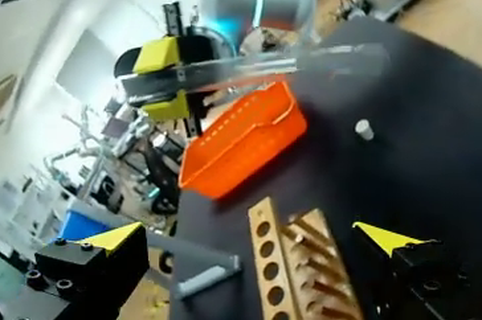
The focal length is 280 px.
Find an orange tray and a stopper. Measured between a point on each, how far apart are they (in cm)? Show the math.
Orange tray: at (240, 140), depth ≈ 50.7 cm
Stopper: at (364, 131), depth ≈ 38.8 cm
Difference across the image ≈ 18.5 cm
Depth difference = 50.7 - 38.8 = 11.9 cm
Distance = √(difference across the image² + depth difference²) = √(18.5² + 11.9²) = 22.0 cm
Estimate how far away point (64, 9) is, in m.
3.123
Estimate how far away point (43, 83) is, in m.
4.508
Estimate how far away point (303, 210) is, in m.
0.406
